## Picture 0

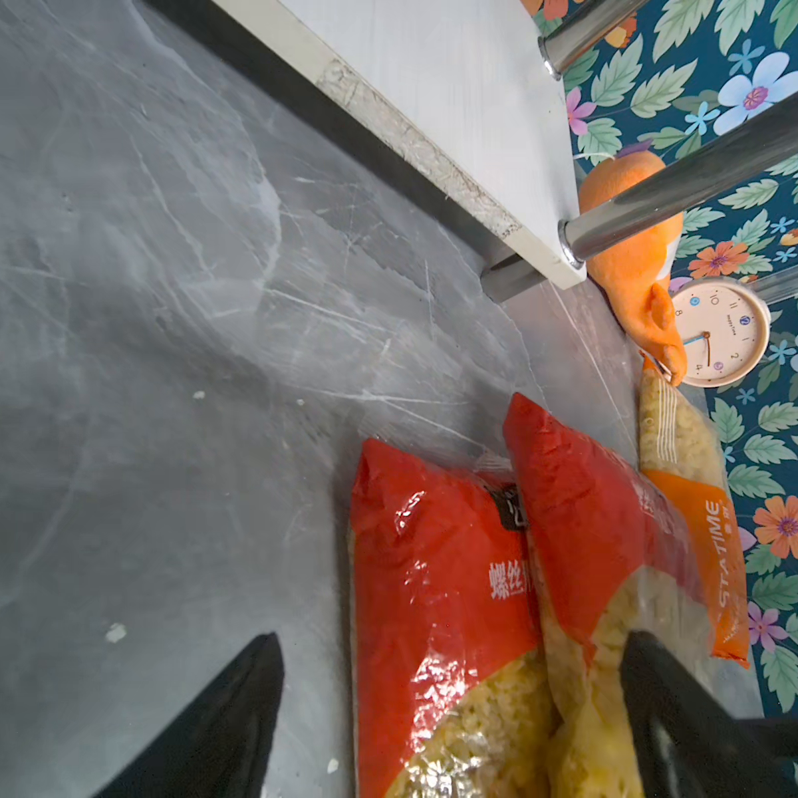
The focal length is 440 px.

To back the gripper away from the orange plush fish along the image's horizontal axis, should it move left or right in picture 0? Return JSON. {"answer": "left"}
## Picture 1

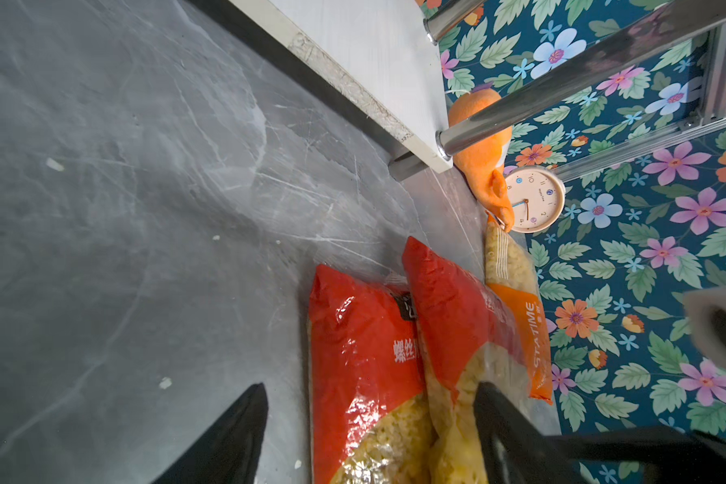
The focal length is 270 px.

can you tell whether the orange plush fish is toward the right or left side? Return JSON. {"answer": "right"}
